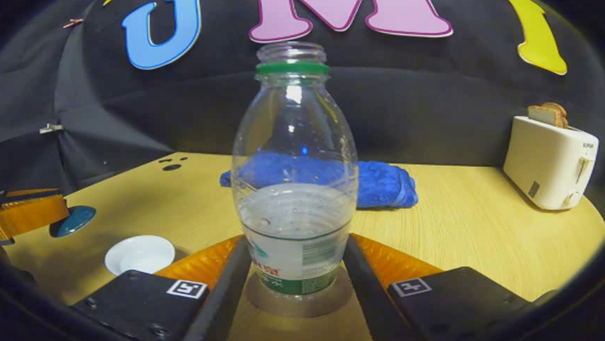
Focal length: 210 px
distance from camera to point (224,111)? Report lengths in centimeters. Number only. 52.4
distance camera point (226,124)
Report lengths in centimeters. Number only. 55.1
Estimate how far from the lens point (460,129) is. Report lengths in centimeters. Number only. 37.3
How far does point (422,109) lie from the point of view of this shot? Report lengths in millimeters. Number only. 382
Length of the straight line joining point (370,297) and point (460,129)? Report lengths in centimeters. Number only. 48.2
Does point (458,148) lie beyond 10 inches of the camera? yes
